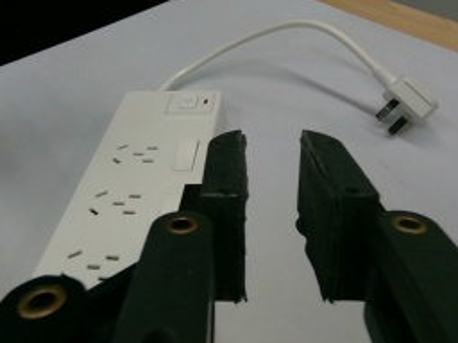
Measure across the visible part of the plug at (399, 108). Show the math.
Physical size: about 3.9 cm
Edges: (384, 121), (423, 88)
Size in pixels = sqrt((423 - 384)^2 + (121 - 88)^2) = 51 px
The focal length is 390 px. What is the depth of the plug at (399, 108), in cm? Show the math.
Distance = focal length * physical size / size in pixels = 390 * 3.9 / 51 = 29.8 cm
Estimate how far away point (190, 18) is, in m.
0.481
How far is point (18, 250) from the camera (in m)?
0.253
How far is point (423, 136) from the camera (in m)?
0.298
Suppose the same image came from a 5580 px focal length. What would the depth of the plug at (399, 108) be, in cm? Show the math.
Distance = focal length * physical size / size in pixels = 5580 * 3.9 / 51 = 426.7 cm
